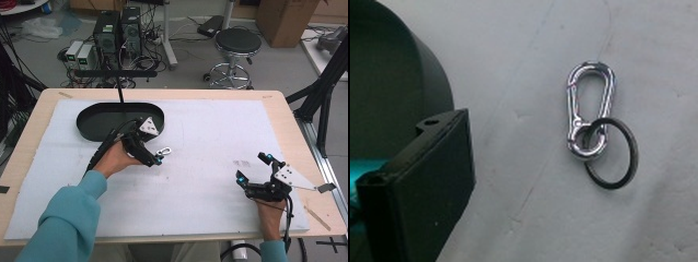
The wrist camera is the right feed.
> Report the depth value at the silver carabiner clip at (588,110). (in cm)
I'd say 16.1 centimetres.
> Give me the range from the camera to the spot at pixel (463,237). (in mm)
158 millimetres.
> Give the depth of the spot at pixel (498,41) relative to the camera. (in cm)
18.6 centimetres from the camera.
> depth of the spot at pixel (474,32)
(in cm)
Roughly 19.2 centimetres.
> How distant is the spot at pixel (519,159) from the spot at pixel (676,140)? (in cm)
It's about 7.2 centimetres.
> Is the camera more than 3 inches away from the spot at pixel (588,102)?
yes
